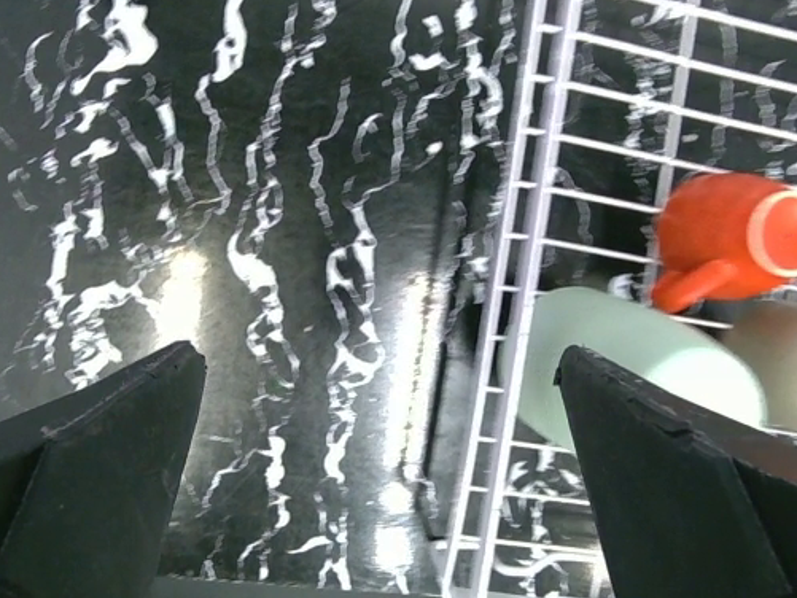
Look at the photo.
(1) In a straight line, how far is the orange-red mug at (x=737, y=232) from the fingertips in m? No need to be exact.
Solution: 0.20 m
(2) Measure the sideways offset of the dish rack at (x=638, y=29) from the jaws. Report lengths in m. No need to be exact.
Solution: right by 0.14 m
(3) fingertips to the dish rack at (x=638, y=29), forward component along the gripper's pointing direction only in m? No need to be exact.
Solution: 0.26 m
